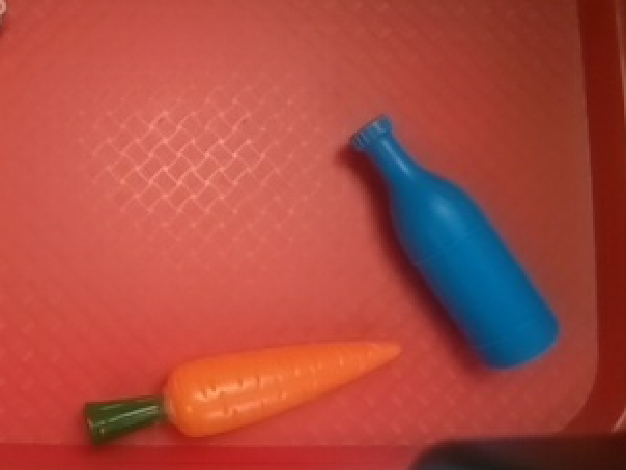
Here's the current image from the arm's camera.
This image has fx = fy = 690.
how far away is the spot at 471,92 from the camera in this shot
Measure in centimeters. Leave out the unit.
31.2

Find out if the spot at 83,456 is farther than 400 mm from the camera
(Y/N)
N

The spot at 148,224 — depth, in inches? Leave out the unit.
10.7

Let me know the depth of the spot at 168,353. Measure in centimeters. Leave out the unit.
26.5

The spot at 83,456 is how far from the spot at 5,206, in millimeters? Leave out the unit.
105

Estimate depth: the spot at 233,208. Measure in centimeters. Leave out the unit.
28.0

